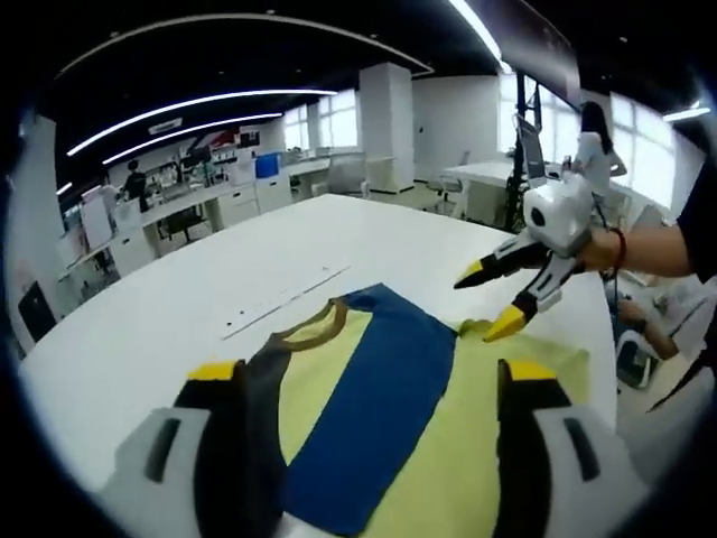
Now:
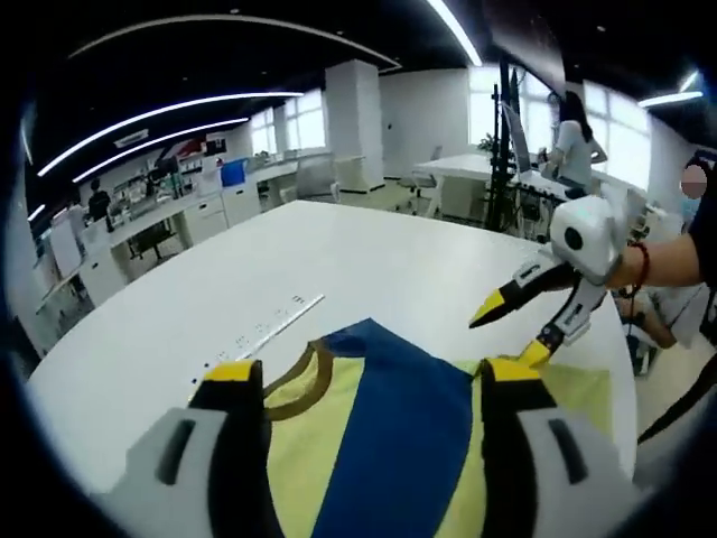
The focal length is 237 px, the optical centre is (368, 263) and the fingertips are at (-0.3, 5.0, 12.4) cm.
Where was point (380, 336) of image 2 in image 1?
[387, 296]
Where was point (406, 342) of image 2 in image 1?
[408, 302]
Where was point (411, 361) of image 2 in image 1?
[410, 317]
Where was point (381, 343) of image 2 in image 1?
[388, 302]
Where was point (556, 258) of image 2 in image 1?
[531, 238]
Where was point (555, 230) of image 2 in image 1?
[526, 212]
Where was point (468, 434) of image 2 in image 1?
[448, 375]
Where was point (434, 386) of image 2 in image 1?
[425, 336]
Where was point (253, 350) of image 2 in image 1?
[280, 305]
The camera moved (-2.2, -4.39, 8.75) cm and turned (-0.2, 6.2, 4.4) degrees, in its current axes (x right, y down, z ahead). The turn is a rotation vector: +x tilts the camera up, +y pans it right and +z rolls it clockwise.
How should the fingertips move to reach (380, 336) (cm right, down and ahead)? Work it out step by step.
In image 1: (387, 296)
Lens distortion: small
Without the rotation = (387, 296) rotated by (0.2, -6.2, -4.4) degrees = (364, 294)
Parallax in y = 294 - 336 = -42 px
Pixels from centre = 294 - 263 = 31 px
Depth = (focal length * move down - pixels from centre * move ahead) / parallax = (237 * (-4.39) - 31 * 8.75) / (-42) = (-1040.43 - 271.25) / (-42) = -1311.68 / (-42) = 31.2 cm
Right of the camera ~ 1.5 cm
Down from the camera ~ 9.9 cm
Offset = (right, down, depth) - fingertips = (1.5, 9.9, 31.2) - (-0.3, 5.0, 12.4) = (1.8, 4.9, 18.8) cm
Between the fingers? no
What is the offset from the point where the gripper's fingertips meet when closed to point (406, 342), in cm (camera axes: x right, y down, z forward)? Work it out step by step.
In image 1: (408, 302)
Lens distortion: too large to triangulate
Depth by eye ~ 29.1 cm
Right of the camera ~ 4.8 cm
Down from the camera ~ 10.2 cm
Offset = (right, down, depth) - fingertips = (4.8, 10.2, 29.1) - (-0.3, 5.0, 12.4) = (5.1, 5.2, 16.7) cm
Between the fingers? no
